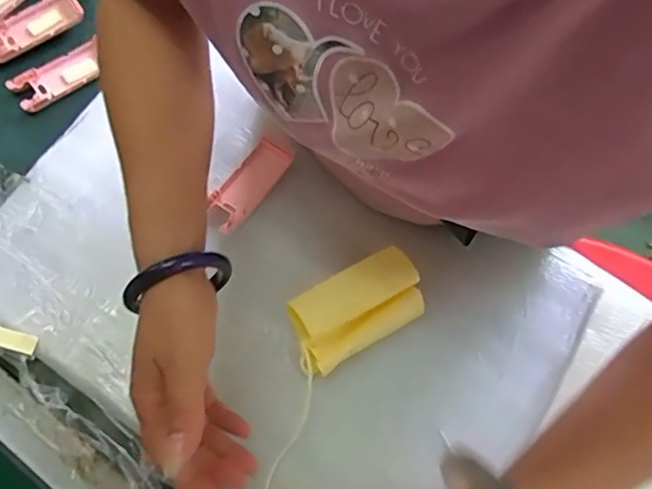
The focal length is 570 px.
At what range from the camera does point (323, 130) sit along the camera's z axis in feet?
1.14

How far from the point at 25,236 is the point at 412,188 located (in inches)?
13.96

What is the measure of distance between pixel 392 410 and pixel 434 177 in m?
0.23

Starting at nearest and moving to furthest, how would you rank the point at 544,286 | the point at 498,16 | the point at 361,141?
the point at 498,16 < the point at 361,141 < the point at 544,286

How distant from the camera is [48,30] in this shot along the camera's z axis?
0.59 metres

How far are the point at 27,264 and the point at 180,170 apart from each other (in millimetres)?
213

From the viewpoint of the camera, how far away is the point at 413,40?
277 millimetres

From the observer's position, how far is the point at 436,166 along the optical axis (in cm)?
31.5

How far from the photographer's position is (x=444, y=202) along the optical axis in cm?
33.9

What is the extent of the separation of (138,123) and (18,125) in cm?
26.8

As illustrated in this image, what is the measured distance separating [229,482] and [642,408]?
9.49 inches

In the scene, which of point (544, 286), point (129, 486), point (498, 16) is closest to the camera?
point (498, 16)

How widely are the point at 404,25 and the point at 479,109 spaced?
0.05 metres

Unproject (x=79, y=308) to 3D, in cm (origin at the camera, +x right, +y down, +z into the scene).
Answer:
(-21.3, 5.6, 47.9)

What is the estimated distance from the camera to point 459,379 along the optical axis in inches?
19.25

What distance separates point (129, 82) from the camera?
36.7 cm

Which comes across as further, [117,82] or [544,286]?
[544,286]

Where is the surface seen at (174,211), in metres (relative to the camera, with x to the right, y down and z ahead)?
(-0.099, -0.020, 0.366)

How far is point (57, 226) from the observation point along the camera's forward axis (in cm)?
50.8

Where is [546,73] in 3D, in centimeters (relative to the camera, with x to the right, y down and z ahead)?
(8.8, -6.8, 23.8)

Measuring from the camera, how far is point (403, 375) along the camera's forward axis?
0.49 metres

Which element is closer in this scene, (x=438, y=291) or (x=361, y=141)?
(x=361, y=141)

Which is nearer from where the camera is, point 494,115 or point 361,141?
point 494,115
